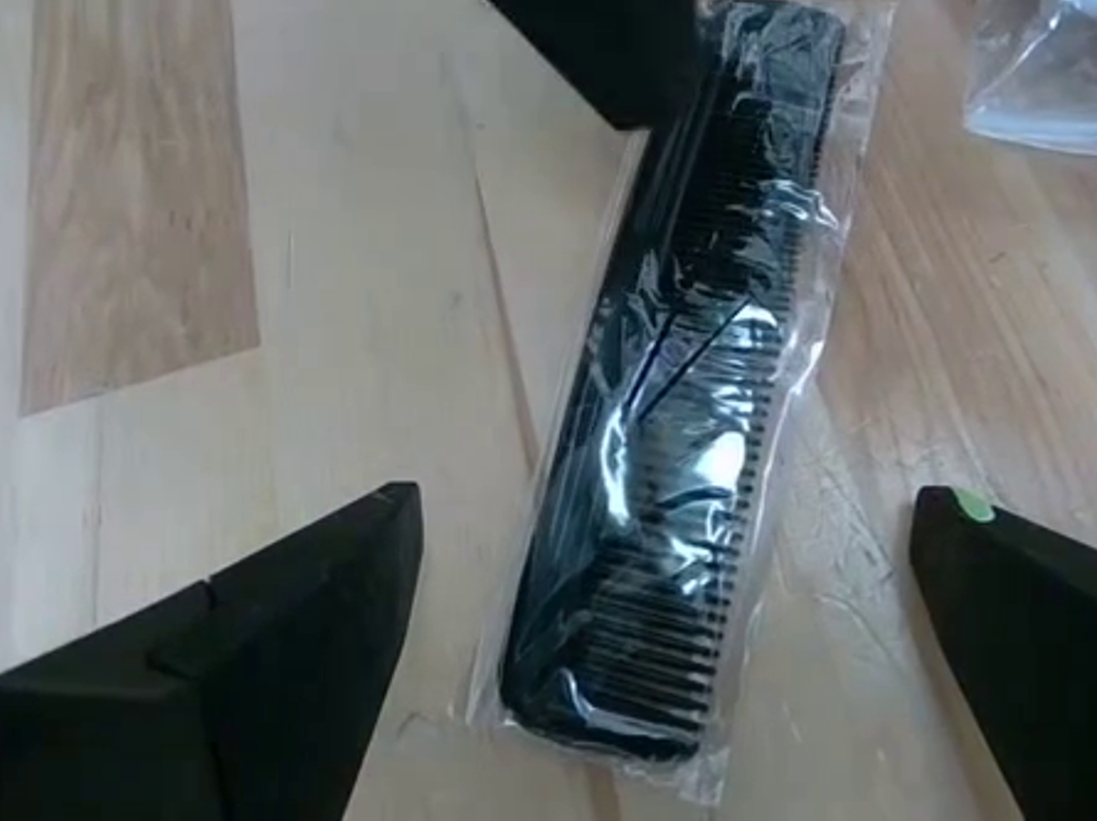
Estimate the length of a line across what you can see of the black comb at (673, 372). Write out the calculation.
Physical size ≈ 3.1 cm
Opposite edges: (586, 352), (780, 397)
Size in the image = √((780 − 586)² + (397 − 352)²) = 199 px
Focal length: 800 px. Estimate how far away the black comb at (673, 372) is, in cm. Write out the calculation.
Distance from the camera = focal length × physical size / size in the image = 800 × 3.1 / 199 = 12.5 cm
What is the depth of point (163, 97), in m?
0.162
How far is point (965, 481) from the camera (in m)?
0.112
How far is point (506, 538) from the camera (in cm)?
12.0
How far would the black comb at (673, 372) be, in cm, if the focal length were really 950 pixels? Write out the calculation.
Distance from the camera = focal length × physical size / size in the image = 950 × 3.1 / 199 = 14.8 cm
